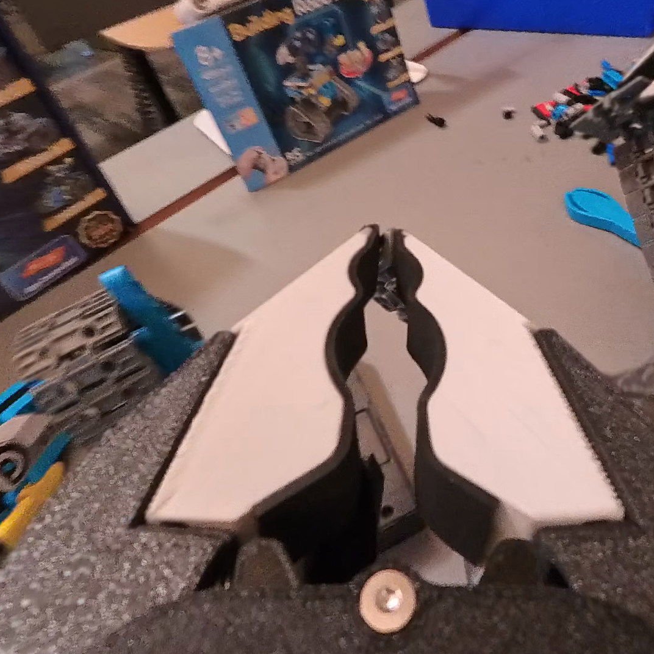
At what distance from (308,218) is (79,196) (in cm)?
16.8

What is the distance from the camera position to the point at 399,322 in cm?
27.6

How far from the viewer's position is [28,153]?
0.346 m

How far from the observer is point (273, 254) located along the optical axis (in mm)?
353

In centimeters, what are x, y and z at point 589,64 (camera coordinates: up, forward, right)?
(24.8, 40.8, 24.7)

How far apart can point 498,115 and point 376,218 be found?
0.159m

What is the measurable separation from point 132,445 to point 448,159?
13.82 inches

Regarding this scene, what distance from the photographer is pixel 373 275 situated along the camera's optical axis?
4.71 inches

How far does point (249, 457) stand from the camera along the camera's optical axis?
7.5cm

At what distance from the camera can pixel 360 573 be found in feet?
0.652

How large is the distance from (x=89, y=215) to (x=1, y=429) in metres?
0.196

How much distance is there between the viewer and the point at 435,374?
96 millimetres

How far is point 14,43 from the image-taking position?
311mm

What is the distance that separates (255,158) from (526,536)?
1.276 ft

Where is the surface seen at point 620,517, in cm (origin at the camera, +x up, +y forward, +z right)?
(-2.4, 6.2, 3.9)

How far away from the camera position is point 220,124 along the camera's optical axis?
38.2cm

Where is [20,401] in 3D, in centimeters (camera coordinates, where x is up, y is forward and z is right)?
(-3.3, 27.2, -14.7)
